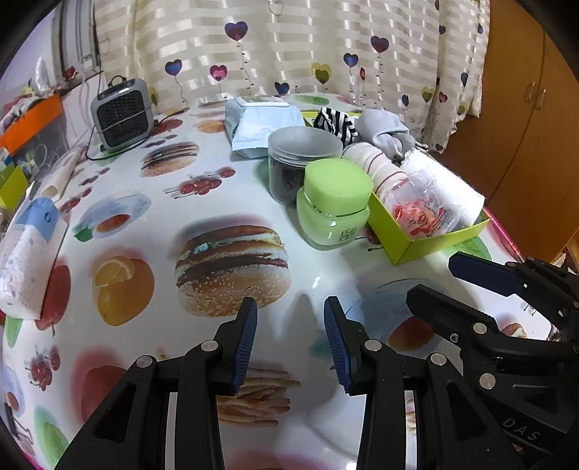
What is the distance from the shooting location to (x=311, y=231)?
174 millimetres

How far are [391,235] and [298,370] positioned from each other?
128mm

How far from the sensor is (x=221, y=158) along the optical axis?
0.276 meters

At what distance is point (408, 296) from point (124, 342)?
0.650 ft

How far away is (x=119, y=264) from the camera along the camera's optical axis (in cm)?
16.6

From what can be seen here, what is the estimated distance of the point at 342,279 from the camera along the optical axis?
0.171 m

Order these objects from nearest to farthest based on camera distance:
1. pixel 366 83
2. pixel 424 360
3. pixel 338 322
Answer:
pixel 424 360 → pixel 338 322 → pixel 366 83

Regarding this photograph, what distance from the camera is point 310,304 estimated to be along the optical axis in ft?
0.515

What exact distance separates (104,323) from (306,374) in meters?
0.166

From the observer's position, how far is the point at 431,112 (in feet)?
2.288

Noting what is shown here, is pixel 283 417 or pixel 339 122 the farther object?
pixel 339 122

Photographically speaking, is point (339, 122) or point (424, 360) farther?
point (339, 122)

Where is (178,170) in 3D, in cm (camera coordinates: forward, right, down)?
(25.9, -14.8, -10.0)

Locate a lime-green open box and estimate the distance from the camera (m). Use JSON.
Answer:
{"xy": [427, 250], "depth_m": 0.176}

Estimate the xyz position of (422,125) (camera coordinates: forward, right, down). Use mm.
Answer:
(757, 591, -532)

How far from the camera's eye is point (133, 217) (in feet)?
0.667

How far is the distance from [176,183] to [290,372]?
240 mm

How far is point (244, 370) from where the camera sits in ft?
0.267
